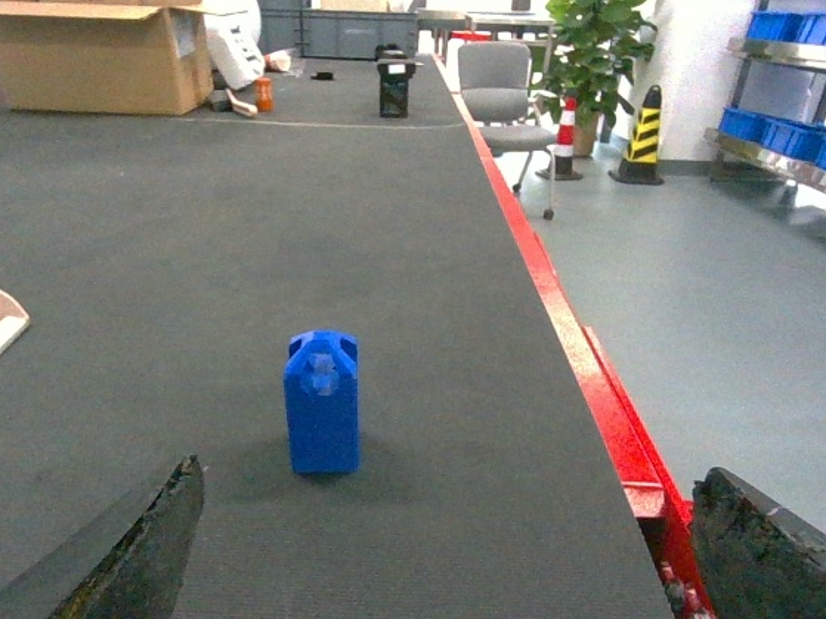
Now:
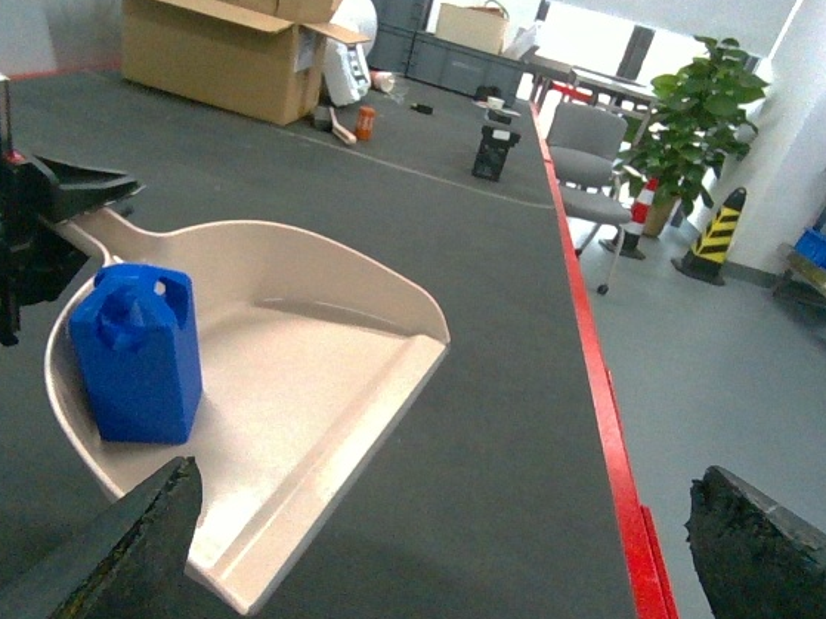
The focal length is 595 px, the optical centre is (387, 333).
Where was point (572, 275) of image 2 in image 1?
[476, 170]
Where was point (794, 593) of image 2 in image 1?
on the gripper
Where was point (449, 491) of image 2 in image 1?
hidden
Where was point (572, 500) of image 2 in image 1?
[482, 335]
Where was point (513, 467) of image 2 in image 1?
[420, 323]
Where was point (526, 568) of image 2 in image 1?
[436, 393]
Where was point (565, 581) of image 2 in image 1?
[476, 396]
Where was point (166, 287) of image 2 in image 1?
moved
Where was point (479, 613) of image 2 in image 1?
[388, 436]
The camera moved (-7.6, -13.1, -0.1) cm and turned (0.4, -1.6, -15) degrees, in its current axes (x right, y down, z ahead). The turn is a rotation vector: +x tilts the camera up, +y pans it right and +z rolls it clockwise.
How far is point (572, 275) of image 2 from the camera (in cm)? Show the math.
Match in image 1: (476, 170)
Lens distortion: small
Without the rotation = (476, 170) rotated by (-0.4, 1.6, 15) degrees = (532, 204)
Shift in y = 204 − 275 = -71 px
Pixels from centre = 204 − 333 = -129 px
Depth = (focal length × move down − pixels from centre × move ahead) / shift = (595 × (-13.1) − (-129) × (-0.1)) / (-71) = (-7794.5 − 12.9) / (-71) = -7807.4 / (-71) = 110.0 cm
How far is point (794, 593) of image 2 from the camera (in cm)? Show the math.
Match in image 1: it moves with the camera, so can't triangulate
Depth by eye ≈ 7.6 cm
